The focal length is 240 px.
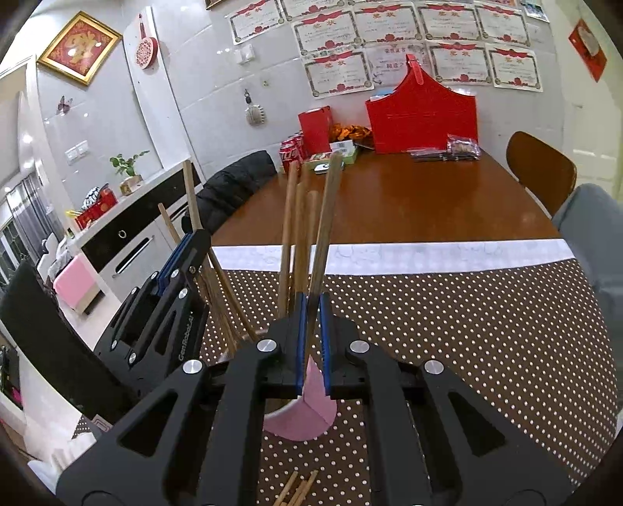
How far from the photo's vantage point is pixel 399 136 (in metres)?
0.783

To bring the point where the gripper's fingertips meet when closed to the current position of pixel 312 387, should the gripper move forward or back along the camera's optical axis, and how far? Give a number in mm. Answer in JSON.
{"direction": "forward", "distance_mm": 22}

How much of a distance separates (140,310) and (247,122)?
1.198m

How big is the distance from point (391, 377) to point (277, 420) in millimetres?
119

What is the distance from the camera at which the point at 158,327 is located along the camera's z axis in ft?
0.341

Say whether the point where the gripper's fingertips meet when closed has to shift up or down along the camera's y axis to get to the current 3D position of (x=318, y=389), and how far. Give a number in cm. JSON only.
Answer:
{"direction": "down", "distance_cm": 8.1}

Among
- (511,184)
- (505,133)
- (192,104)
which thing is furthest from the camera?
(192,104)

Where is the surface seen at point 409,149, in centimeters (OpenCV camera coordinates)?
(35.7, -33.3, 79.6)

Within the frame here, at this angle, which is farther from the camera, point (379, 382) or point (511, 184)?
point (511, 184)

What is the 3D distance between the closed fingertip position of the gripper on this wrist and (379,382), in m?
0.071

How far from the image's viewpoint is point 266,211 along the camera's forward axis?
2.138ft

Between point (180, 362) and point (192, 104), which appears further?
point (192, 104)

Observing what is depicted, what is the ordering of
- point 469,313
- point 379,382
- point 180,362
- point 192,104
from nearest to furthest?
point 379,382
point 180,362
point 469,313
point 192,104

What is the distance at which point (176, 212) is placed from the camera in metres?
1.222

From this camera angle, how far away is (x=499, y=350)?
0.192 m

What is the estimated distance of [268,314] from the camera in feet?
1.135

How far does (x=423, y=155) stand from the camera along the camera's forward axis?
28.32 inches

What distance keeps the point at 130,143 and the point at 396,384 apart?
1737 millimetres

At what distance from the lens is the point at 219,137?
1201 mm

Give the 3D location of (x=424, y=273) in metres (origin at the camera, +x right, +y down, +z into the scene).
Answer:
(0.165, 0.051, 0.327)

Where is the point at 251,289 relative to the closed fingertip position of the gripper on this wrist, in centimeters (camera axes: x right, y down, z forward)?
(-10.8, 5.0, 27.2)

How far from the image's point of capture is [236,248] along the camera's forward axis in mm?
523

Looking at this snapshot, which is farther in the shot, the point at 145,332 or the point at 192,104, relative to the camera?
the point at 192,104

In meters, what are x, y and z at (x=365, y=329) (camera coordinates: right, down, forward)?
(0.066, 0.114, 0.281)

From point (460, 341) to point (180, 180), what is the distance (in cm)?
147.2

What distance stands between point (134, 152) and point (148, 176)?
19.5 cm

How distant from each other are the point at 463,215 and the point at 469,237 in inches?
3.09
